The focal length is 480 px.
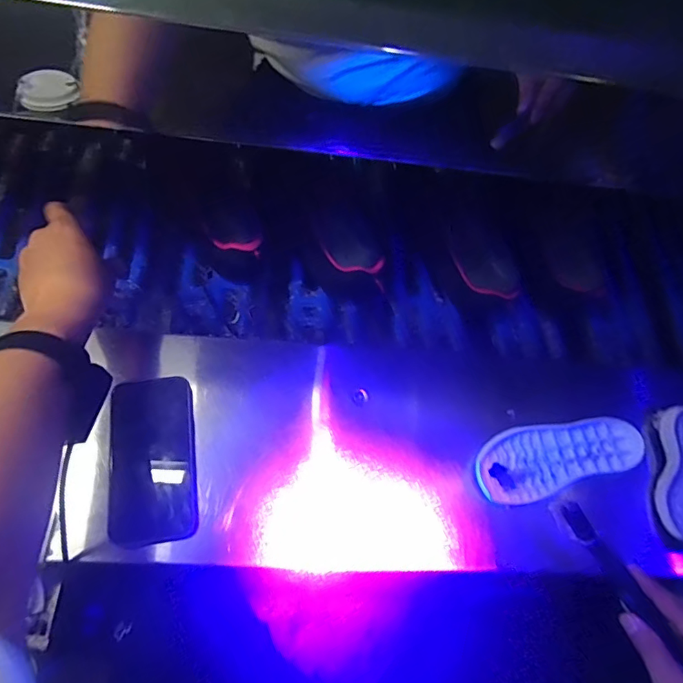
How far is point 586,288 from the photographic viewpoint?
0.674 metres

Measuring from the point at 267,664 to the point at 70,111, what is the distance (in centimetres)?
72.0

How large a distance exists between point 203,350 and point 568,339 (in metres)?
0.528

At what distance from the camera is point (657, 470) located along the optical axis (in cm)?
56.4

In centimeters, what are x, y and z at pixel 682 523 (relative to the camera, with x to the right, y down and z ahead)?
(38.0, 20.3, 53.8)

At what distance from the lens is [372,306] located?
66.5 cm

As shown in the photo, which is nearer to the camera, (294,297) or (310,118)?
(294,297)

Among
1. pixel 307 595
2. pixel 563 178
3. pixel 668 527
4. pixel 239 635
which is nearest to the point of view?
pixel 668 527

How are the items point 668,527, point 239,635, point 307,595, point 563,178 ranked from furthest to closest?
point 307,595
point 563,178
point 239,635
point 668,527

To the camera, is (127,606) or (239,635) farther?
(239,635)

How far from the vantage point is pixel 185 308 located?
0.620 meters

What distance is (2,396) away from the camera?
1.038 feet

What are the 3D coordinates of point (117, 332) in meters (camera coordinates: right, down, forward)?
(-0.278, -0.011, 0.601)

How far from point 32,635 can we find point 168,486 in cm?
18.5

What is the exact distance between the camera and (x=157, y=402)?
1.659 ft

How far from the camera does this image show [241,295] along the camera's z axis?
636 mm

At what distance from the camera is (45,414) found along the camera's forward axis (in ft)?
1.112

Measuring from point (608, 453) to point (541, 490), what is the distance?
3.91 inches

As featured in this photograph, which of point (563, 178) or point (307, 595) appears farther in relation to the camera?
point (307, 595)

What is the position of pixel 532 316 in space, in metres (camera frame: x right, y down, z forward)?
(0.266, -0.035, 0.675)

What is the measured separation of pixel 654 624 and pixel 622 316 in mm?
448

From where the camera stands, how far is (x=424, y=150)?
2.656 feet

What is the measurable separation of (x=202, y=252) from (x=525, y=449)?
1.558 ft
